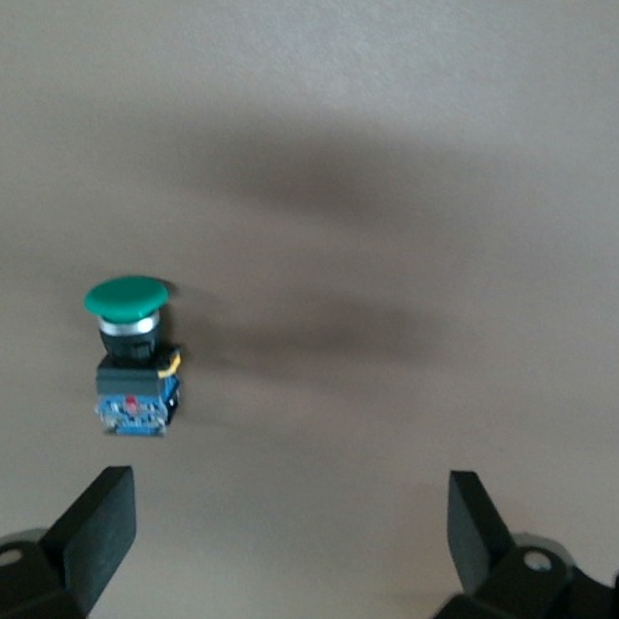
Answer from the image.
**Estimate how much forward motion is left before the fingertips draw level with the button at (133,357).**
For the fingertips to be even with the button at (133,357), the arm must advance 101 mm.

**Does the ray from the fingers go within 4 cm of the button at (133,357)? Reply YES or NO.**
NO

